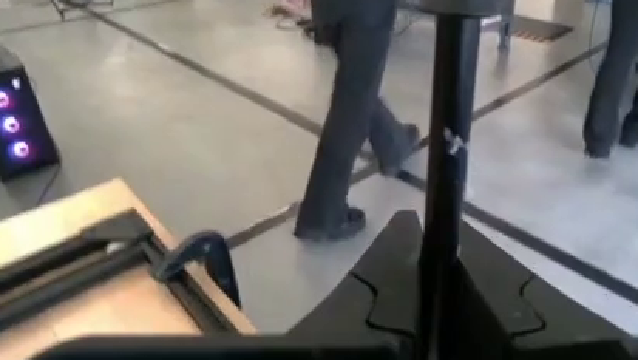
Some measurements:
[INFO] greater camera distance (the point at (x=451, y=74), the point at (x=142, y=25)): the point at (x=142, y=25)
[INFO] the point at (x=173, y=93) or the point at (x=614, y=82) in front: the point at (x=614, y=82)
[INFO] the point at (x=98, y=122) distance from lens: 2.9 m
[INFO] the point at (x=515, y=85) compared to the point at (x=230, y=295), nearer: the point at (x=230, y=295)
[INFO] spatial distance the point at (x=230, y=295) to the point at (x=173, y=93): 2.8 m
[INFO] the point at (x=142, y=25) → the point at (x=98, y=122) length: 1.9 m
